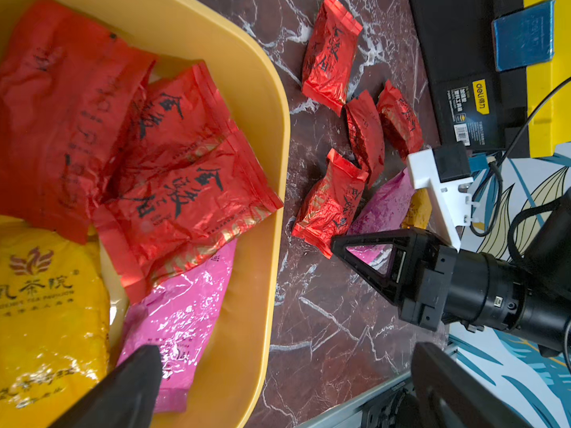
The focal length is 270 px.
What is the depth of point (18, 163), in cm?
11.7
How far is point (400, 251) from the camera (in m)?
0.249
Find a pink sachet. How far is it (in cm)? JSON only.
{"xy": [172, 320], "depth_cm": 17.1}
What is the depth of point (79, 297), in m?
0.138
